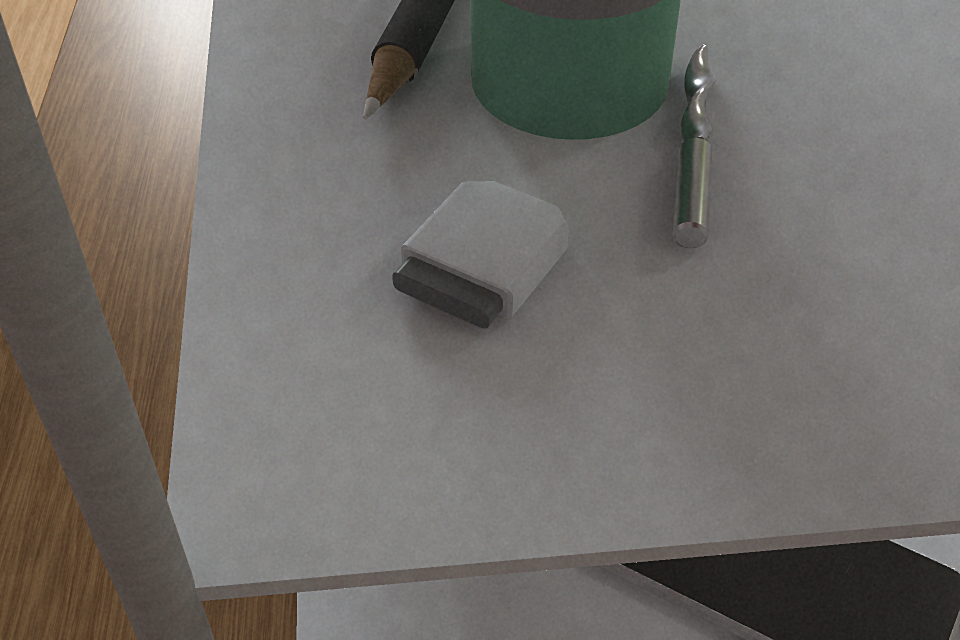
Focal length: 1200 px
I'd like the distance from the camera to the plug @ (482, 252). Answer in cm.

29.8 cm.

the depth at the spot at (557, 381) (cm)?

28.3 cm.

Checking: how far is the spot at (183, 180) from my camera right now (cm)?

71.1 cm.

